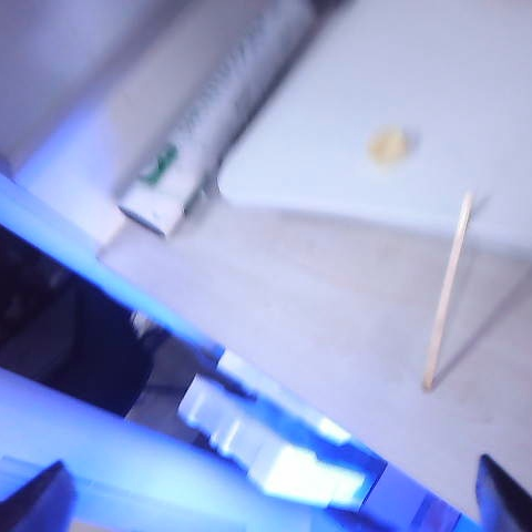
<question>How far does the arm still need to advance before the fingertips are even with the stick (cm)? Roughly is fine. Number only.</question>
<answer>23</answer>
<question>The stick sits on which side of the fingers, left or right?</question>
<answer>right</answer>
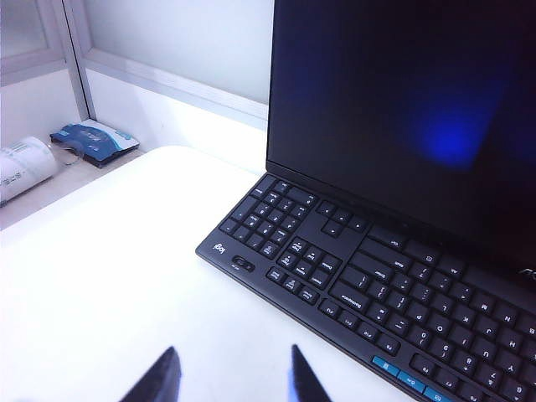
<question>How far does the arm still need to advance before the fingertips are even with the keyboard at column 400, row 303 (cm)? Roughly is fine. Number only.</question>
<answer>19</answer>
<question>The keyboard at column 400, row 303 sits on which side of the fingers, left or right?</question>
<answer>right</answer>
